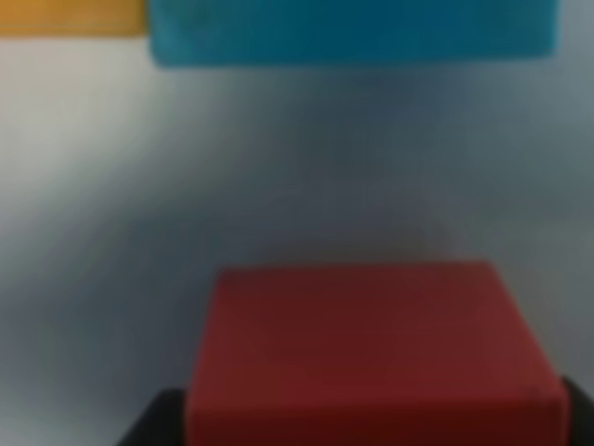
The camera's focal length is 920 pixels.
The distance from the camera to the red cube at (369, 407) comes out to 11.1 cm.
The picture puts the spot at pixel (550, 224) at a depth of 14.8 cm.
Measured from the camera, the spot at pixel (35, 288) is 14.7 cm away.
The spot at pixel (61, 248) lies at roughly 14.6 cm from the camera.
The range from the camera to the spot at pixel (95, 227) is 14.5 cm.
